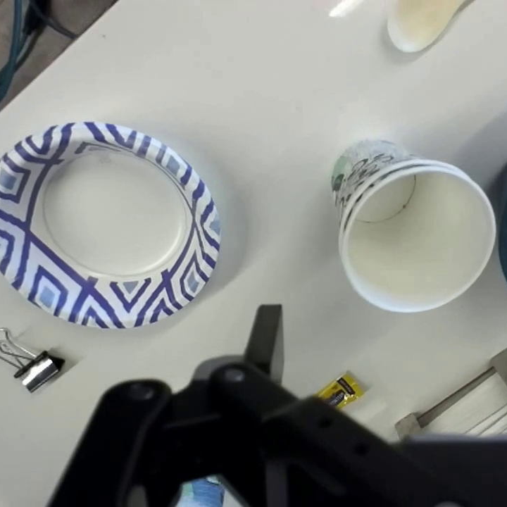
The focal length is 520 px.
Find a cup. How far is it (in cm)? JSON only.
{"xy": [412, 206], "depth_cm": 40.3}
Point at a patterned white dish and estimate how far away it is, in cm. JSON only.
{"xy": [96, 293], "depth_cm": 38.5}
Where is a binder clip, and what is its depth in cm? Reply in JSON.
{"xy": [37, 367], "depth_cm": 40.9}
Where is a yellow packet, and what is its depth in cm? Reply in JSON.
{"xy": [343, 391], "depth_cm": 48.5}
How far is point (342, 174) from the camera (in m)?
0.339
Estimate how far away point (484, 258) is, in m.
0.298
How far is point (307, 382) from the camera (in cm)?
48.1
